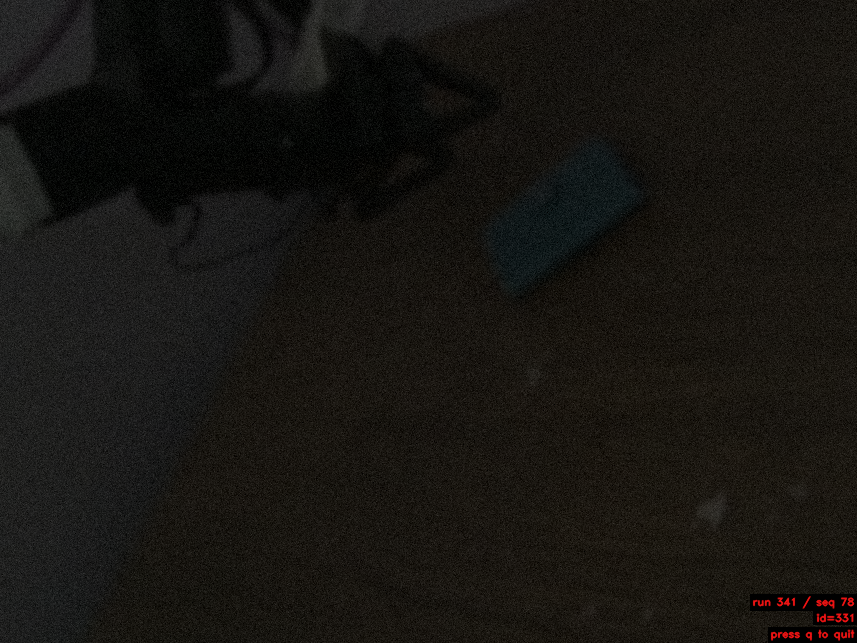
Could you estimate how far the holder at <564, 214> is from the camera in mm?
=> The depth is 670 mm.
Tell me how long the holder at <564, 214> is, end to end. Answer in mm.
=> About 106 mm.
